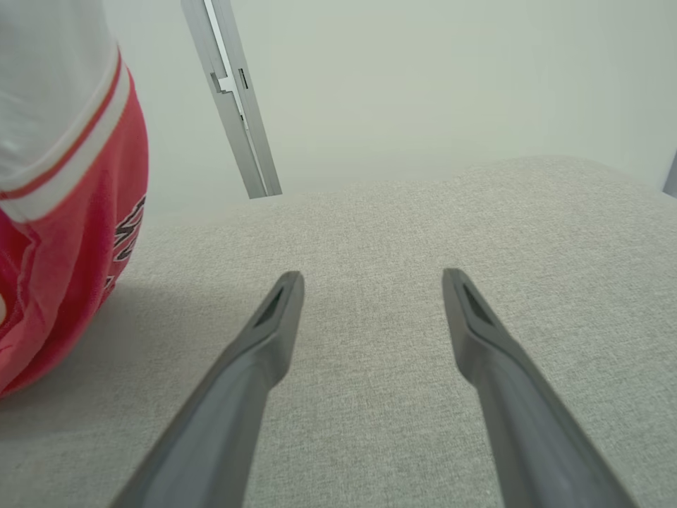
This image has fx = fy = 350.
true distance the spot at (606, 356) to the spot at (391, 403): 133 mm
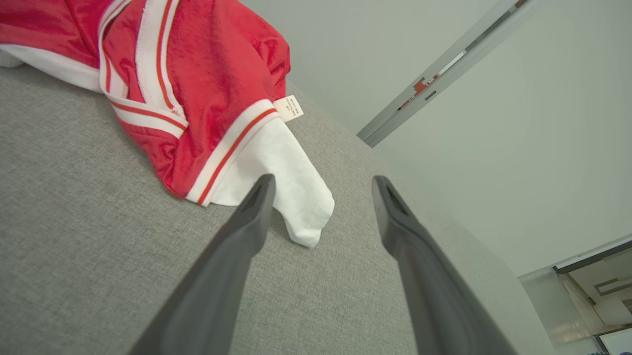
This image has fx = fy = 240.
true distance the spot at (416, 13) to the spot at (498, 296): 633 mm
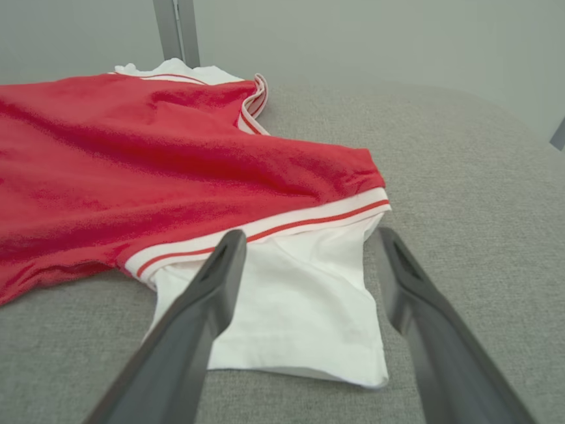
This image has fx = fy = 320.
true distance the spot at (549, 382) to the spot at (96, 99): 368 mm
